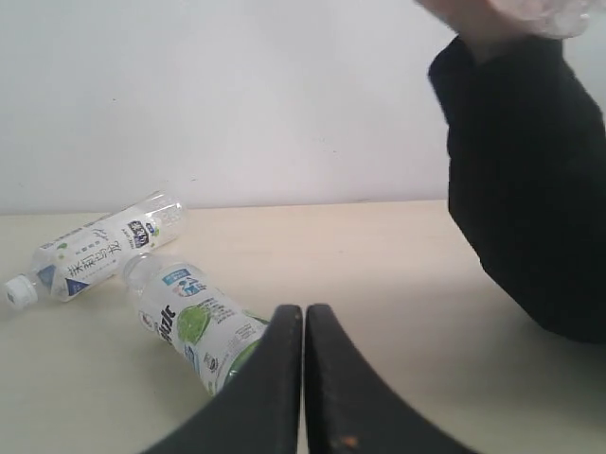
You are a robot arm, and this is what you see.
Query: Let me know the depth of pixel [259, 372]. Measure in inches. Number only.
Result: 3.3
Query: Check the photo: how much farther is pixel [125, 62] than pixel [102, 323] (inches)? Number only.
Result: 5.2
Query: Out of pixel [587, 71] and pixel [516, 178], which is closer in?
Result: pixel [516, 178]
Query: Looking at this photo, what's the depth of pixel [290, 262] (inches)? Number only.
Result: 21.3
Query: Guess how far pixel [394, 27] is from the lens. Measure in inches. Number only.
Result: 22.7
